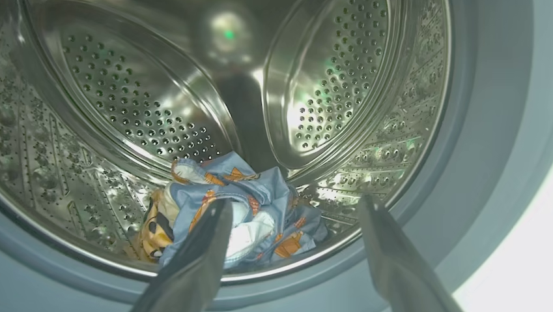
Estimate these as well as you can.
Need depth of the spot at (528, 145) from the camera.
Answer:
Around 4.5 inches.
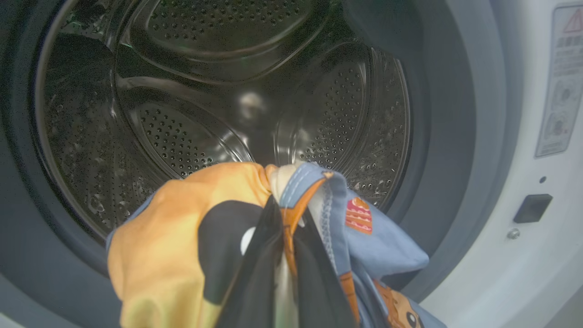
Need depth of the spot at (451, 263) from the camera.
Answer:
Around 5.0 inches.
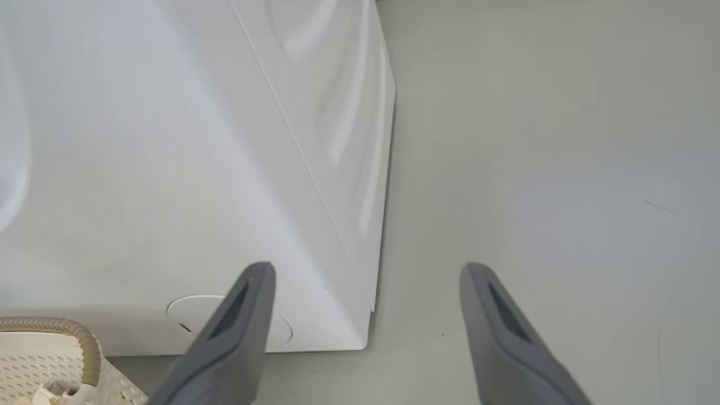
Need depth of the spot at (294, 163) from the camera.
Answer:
Around 11.3 inches.
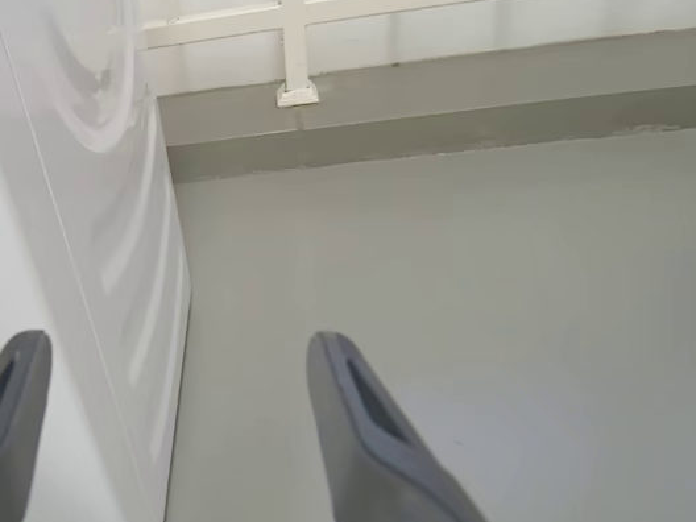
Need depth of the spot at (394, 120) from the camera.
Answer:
Around 40.3 inches.
